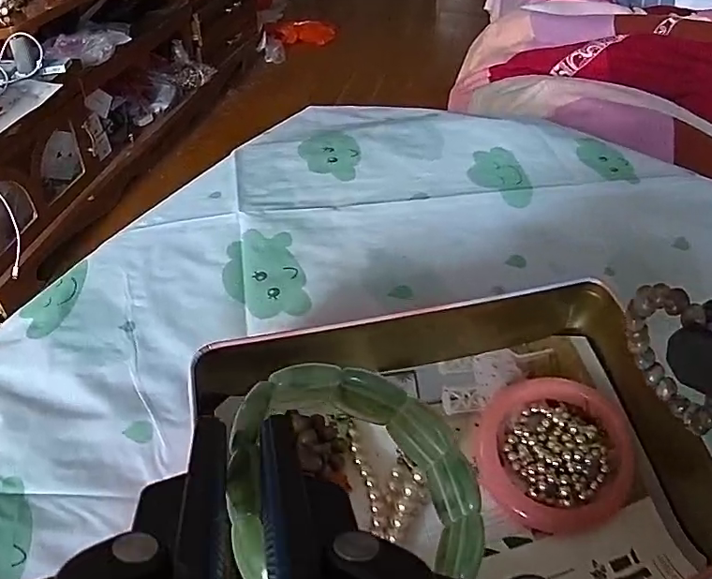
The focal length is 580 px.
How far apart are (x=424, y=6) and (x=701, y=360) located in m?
2.97

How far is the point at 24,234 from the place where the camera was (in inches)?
41.37

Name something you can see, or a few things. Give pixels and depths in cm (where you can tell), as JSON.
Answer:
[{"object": "green bracelet", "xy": [419, 437]}, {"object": "tabletop", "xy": [138, 296], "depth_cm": 29.9}, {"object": "grey bead strand", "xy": [653, 362]}]

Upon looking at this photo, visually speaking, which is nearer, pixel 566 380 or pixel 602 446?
pixel 602 446

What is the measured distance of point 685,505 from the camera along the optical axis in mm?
213

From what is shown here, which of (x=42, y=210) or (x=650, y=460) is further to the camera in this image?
(x=42, y=210)

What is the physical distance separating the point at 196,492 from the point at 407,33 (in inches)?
100.82

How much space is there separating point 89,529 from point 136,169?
1.37 m

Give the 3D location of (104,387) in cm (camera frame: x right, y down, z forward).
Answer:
(-11.9, 4.8, 25.5)

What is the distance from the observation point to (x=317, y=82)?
6.296ft

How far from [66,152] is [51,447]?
112.7cm

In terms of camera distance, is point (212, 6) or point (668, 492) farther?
point (212, 6)

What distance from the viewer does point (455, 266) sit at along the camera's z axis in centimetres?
33.6

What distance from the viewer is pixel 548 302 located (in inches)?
10.60

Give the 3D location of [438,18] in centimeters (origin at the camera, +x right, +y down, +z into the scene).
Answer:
(44.9, -129.3, 256.3)

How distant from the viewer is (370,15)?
8.295ft

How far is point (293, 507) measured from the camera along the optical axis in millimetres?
85

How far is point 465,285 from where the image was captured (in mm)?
326
